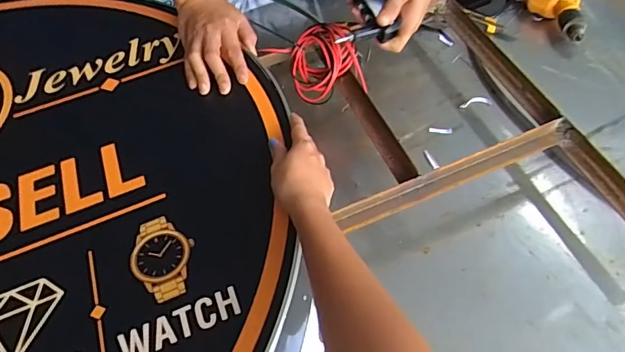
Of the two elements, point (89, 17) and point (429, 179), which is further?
point (89, 17)

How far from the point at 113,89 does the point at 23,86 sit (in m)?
0.137

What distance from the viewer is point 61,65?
0.721 metres

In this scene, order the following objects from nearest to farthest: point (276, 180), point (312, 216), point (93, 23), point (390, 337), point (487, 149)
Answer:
point (390, 337) < point (312, 216) < point (276, 180) < point (487, 149) < point (93, 23)

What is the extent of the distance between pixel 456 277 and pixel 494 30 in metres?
0.532

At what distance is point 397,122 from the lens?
0.817 meters

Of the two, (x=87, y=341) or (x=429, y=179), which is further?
(x=429, y=179)

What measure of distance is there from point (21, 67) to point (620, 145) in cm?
94.8

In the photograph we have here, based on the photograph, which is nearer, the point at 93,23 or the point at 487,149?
the point at 487,149

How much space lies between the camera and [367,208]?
610mm

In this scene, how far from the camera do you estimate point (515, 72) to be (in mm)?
743

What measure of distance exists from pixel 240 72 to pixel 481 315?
46.1 centimetres

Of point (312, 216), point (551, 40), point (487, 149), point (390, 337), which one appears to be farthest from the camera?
point (551, 40)

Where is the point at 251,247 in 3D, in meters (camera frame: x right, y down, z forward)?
(-0.065, 0.077, 0.516)

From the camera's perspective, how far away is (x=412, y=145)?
78.1cm

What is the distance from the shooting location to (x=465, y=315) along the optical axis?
60.6 centimetres

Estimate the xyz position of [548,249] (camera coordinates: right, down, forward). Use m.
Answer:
(0.332, 0.104, 0.649)

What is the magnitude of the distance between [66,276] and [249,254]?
197mm

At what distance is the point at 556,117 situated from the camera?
0.665 m

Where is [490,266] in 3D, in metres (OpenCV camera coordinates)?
(0.246, 0.124, 0.639)

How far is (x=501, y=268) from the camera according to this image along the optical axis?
2.085 ft

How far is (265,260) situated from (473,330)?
0.290 m

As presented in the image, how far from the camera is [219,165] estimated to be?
1.922 feet
